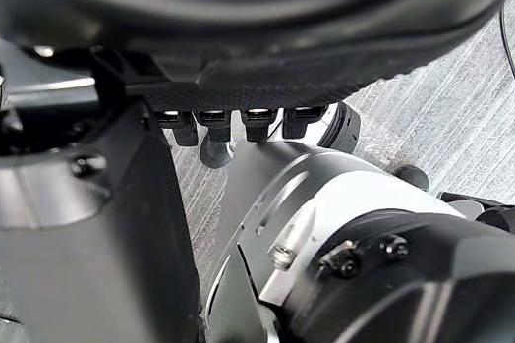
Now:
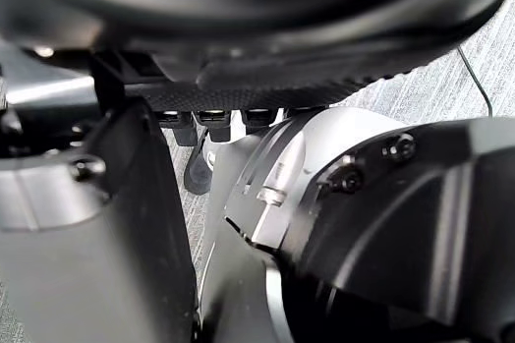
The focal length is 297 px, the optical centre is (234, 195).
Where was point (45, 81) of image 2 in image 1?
moved
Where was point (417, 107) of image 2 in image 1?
[447, 112]
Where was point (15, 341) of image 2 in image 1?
hidden
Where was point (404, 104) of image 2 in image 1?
[435, 107]
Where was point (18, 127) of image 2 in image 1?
on the gripper
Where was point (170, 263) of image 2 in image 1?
on the gripper
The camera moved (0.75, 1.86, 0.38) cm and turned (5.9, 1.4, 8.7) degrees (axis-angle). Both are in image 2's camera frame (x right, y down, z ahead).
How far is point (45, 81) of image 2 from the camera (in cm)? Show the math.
Same point in image 1: it moved, so can't triangulate
Depth by eye ≈ 4.9 cm
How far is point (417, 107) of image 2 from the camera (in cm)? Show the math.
Same point in image 1: (447, 112)
Lens distortion: small
Without the rotation = (447, 112) rotated by (-5.9, -1.4, -8.7) degrees = (419, 116)
Disparity in y = 116 − 107 = 9 px, too small to triangulate
Depth by eye ≈ 61.1 cm
